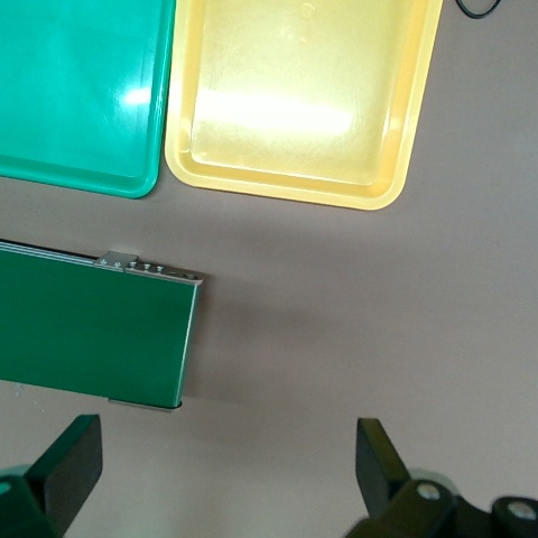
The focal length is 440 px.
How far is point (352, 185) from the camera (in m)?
0.501
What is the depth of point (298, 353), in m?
0.556
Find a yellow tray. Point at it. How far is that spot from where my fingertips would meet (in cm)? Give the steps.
Where the fingertips would meet: pixel (233, 428), depth ≈ 16.4 cm
Yellow tray: pixel (297, 94), depth ≈ 47.8 cm
Forward = object depth - fingertip depth = 47.8 - 16.4 = 31.4 cm
Right of the fingertips ≈ 5.0 cm
Down from the fingertips ≈ -25.5 cm
Total distance = √(forward² + right² + down²) = √(31.4² + 5.0² + (-25.5)²) = 40.8 cm
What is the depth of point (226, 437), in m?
0.585
